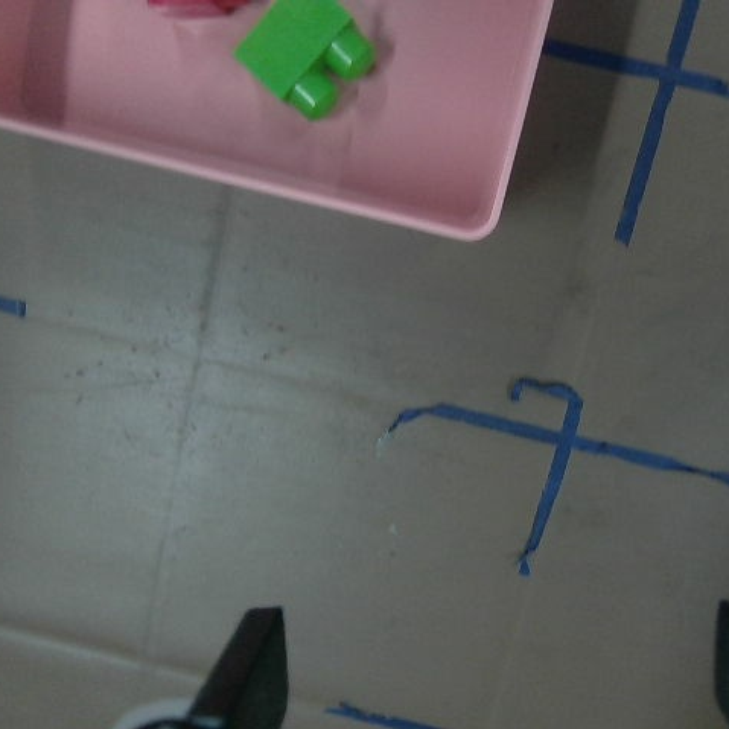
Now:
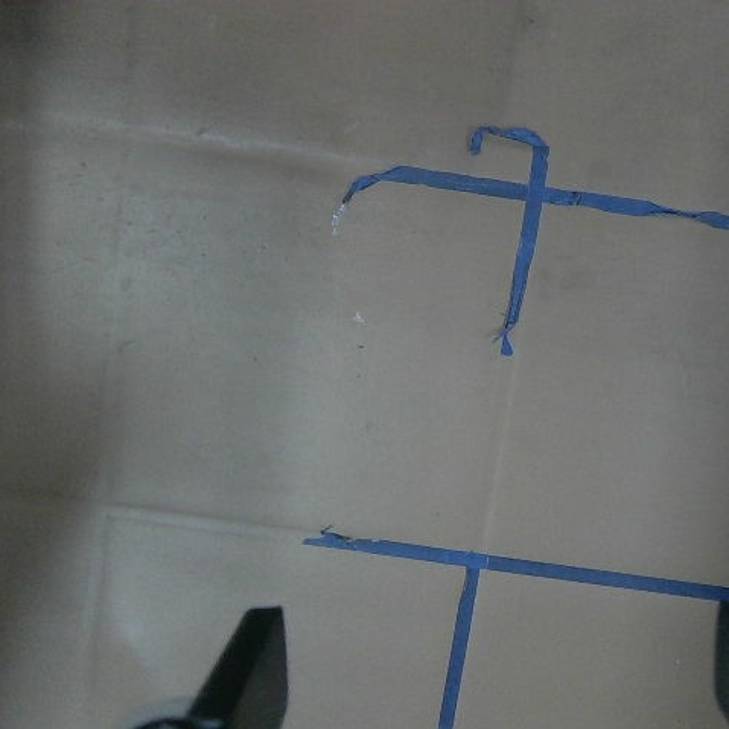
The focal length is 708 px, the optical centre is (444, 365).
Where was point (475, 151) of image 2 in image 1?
[514, 398]
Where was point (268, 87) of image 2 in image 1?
[330, 323]
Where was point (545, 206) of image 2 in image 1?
[574, 451]
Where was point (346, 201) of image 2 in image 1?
[391, 429]
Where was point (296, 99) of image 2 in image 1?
[354, 336]
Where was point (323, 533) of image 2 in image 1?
[341, 705]
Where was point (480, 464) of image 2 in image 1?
[490, 666]
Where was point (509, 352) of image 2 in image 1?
[526, 573]
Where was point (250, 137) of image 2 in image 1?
[309, 365]
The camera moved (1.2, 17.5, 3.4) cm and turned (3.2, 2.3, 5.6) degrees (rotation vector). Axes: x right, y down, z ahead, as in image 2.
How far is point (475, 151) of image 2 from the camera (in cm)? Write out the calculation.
Same point in image 1: (514, 398)
Lens distortion: small
Without the rotation = (514, 398) rotated by (-3.2, -2.3, -5.6) degrees = (490, 432)
Shift in y = 432 - 151 = 281 px
Pixels from centre = 432 - 365 = 67 px
Depth = (focal length · move down - pixels from centre · move ahead) / shift = (708 · 17.5 - 67 · 3.4) / 281 = (12390 - 227.8) / 281 = 12162.2 / 281 = 43.3 cm
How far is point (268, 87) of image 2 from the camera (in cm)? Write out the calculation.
Same point in image 1: (330, 323)
Lens distortion: small
Without the rotation = (330, 323) rotated by (-3.2, -2.3, -5.6) degrees = (299, 375)
Shift in y = 375 - 87 = 288 px
Pixels from centre = 375 - 365 = 10 px
Depth = (focal length · move down - pixels from centre · move ahead) / shift = (708 · 17.5 - 10 · 3.4) / 288 = (12390 - 34) / 288 = 12356 / 288 = 42.9 cm
